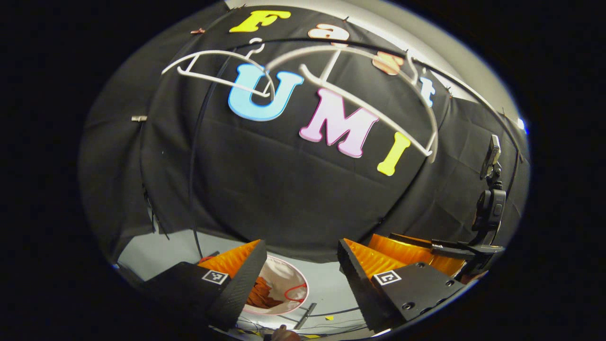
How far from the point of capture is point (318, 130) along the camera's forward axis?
2.130 ft

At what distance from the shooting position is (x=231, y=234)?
83.1cm

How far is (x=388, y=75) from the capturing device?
570mm

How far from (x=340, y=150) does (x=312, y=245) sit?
694 millimetres

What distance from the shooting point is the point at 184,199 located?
0.720m

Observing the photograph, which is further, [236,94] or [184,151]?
[184,151]

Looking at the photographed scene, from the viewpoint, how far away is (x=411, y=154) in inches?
28.93

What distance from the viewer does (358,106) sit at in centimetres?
62.9

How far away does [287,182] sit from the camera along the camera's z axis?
0.719 metres

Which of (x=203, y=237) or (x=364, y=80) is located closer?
(x=364, y=80)

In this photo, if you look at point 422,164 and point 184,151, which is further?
point 422,164

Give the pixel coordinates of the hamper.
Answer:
(289, 274)

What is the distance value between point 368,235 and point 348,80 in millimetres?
1115

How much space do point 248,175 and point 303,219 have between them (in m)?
0.404

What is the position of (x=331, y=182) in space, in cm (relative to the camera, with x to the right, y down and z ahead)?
(14.1, 6.1, 75.1)

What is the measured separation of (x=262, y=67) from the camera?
49.8 centimetres

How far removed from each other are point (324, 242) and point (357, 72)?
3.719 ft

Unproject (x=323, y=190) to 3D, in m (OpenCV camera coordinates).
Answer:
(0.101, 0.105, 0.758)
